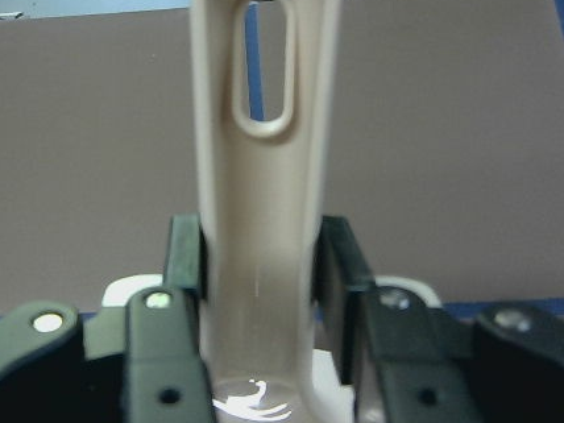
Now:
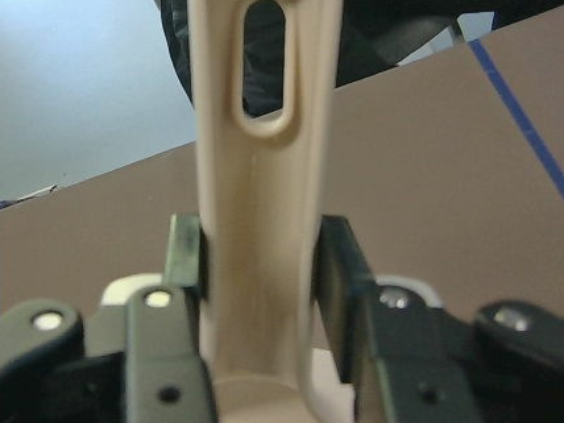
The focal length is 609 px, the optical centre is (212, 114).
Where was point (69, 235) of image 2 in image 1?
[52, 71]
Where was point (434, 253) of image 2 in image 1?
[451, 198]
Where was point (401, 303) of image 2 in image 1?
on the gripper
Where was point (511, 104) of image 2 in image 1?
out of view
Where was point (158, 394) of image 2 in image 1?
on the gripper
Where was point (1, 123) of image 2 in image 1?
out of view
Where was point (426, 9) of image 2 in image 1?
out of view
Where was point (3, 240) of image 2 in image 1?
out of view
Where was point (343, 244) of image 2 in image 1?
on the gripper
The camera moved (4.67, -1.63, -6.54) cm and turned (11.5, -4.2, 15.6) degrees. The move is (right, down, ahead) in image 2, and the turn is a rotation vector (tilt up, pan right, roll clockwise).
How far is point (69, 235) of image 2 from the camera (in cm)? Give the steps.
Match in image 1: (52, 71)
Lens distortion: small
Without the rotation = (52, 71) rotated by (-11.5, 4.2, -15.6) degrees = (108, 231)
Parallax in x = 108 − 69 = 39 px
Pixels from centre = 108 − 212 = -104 px
Depth = (focal length × move right − pixels from centre × move ahead) ÷ parallax = (609 × 4.67 − (-104) × (-6.54)) ÷ 39 = (2844.03 − 680.16) ÷ 39 = 2163.87 ÷ 39 = 55.5 cm
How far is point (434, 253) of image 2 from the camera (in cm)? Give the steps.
Match in image 1: (451, 198)
Lens distortion: small
Without the rotation = (451, 198) rotated by (-11.5, 4.2, -15.6) degrees = (547, 251)
Parallax in x = 547 − 434 = 113 px
Pixels from centre = 547 − 212 = 335 px
Depth = (focal length × move right − pixels from centre × move ahead) ÷ parallax = (609 × 4.67 − 335 × (-6.54)) ÷ 113 = (2844.03 − (-2190.9)) ÷ 113 = 5034.93 ÷ 113 = 44.6 cm
